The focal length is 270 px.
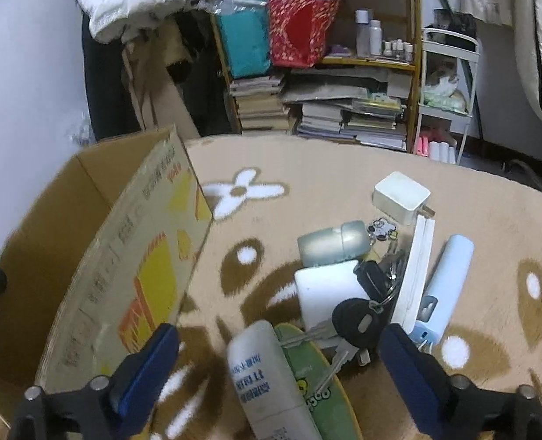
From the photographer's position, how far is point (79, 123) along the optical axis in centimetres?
85.7

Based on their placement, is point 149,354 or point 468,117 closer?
point 149,354

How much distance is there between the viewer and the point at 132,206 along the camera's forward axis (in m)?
0.159

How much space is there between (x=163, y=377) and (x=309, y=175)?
0.280m

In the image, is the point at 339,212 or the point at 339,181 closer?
the point at 339,212

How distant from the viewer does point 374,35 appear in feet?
2.418

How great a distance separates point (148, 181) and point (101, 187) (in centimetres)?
15.1

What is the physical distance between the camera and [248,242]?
254mm

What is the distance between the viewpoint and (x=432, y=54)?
2.468 ft

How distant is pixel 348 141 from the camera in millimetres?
977

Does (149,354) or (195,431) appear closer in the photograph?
(149,354)

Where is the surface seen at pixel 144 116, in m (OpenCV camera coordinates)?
(-0.491, -0.416, 0.925)

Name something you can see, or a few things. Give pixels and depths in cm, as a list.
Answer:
- white tube [280,417]: 12.7 cm

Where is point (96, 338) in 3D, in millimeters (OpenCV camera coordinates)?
(-98, 62, 116)

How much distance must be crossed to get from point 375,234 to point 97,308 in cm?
23.6

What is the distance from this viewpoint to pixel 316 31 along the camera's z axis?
668mm

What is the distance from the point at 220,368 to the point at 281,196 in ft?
0.616

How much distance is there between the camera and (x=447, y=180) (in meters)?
0.291
